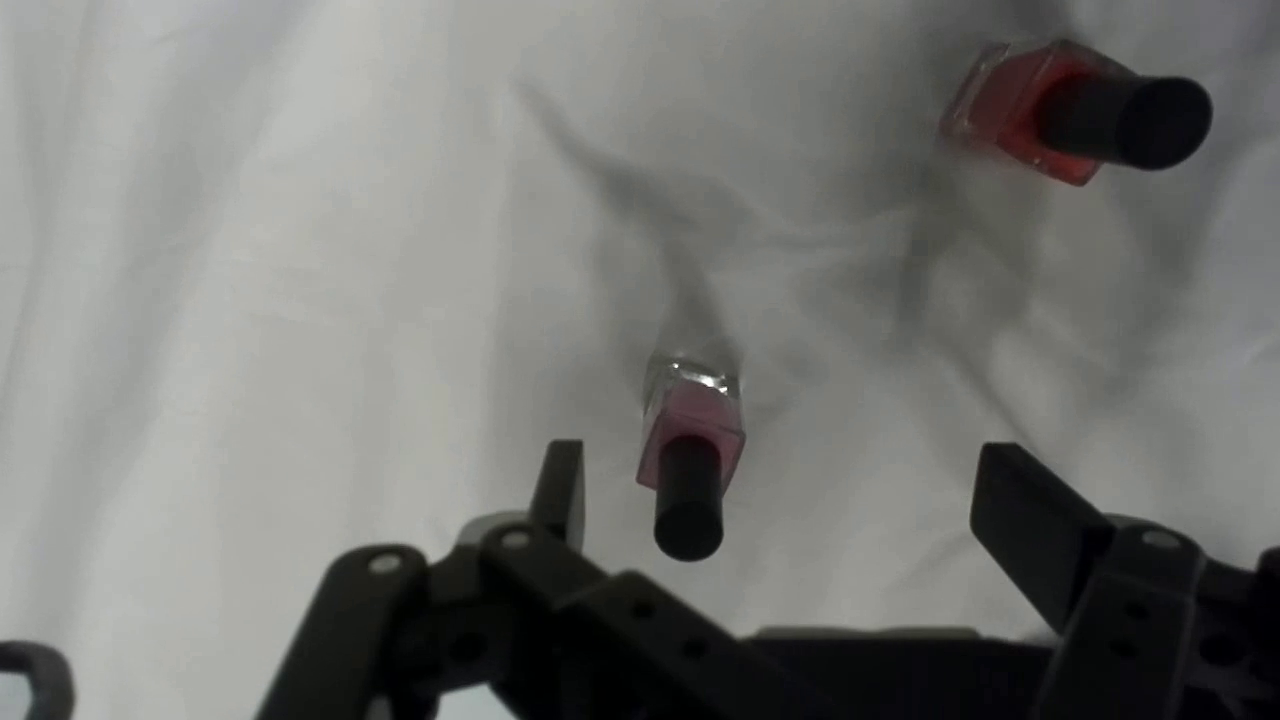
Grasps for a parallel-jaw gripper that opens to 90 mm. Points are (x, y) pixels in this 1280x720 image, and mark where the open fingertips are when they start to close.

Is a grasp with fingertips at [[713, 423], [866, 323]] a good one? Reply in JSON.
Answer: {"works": false, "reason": "finger_hits_object"}

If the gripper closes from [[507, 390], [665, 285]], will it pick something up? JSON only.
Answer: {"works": false, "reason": "misses"}

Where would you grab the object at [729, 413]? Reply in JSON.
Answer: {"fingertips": [[611, 511], [766, 419]]}

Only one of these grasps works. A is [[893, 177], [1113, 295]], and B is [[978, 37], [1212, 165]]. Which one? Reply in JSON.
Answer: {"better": "B", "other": "misses"}

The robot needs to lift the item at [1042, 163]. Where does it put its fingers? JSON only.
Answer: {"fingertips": [[1059, 208], [1111, 18]]}

